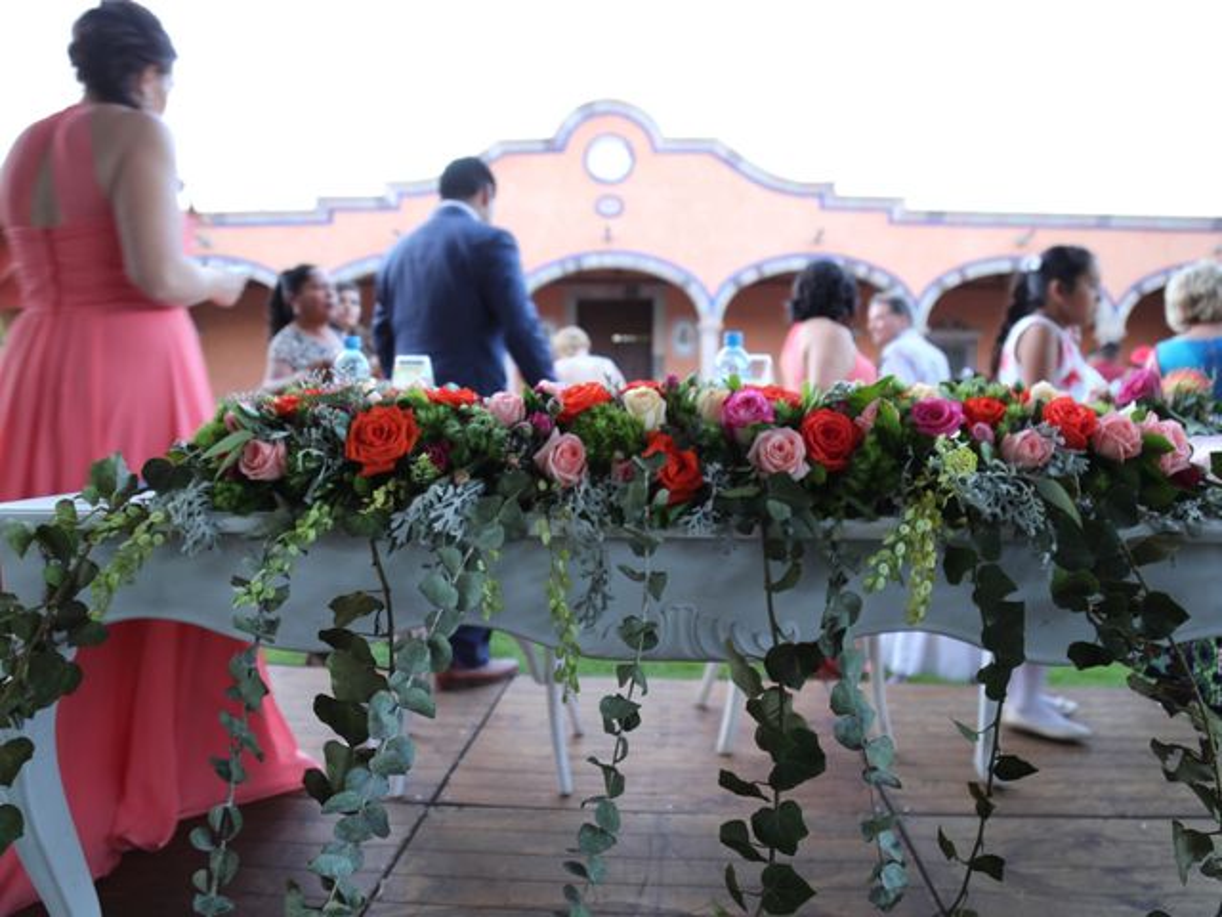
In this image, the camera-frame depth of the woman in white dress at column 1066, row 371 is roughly 302.2 cm.
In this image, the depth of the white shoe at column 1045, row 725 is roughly 280.4 cm.
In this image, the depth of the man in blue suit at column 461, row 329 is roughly 308.9 cm.
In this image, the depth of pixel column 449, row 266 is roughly 305.2 cm.
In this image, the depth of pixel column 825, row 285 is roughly 343.1 cm.
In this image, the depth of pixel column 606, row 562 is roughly 171.1 cm.
